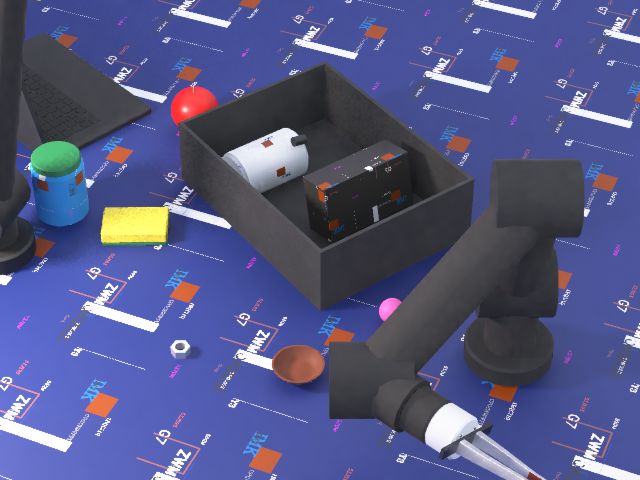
Measured in 3D, the distance from the laptop at (69, 98) to the jar at (269, 160) is 0.5 metres.
The estimated depth of the jar at (269, 160) from the camera is 2.7 metres.
The distance between the lens and the laptop at (69, 98) is 2.9 metres.
From the lens, the sponge at (135, 226) is about 2.6 metres away.
